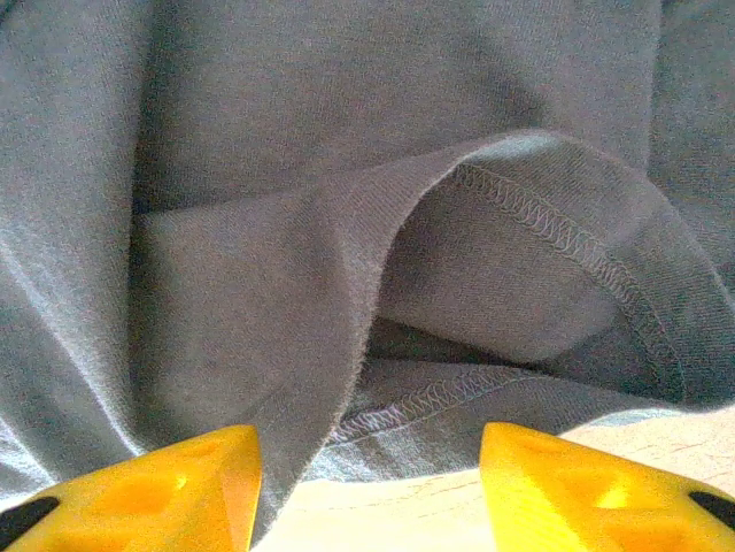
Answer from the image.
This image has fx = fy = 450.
**Question:** How far is the spot at pixel (148, 515) from me, looking through this camera?
**Answer:** In camera coordinates, the spot at pixel (148, 515) has a depth of 6.1 cm.

**Question:** Do you have the counter in sight? Yes or no?
**Answer:** Yes.

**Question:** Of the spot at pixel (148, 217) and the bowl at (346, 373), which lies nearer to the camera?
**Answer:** There isn't a bowl in this view.

**Question:** Estimate, in the real 3D scene, the distance from the spot at pixel (404, 50) to the spot at pixel (224, 465).
**Answer:** The distance of the spot at pixel (404, 50) from the spot at pixel (224, 465) is about 10.2 cm.

